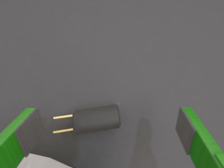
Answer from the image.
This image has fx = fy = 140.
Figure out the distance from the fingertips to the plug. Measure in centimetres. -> 3.2 centimeters
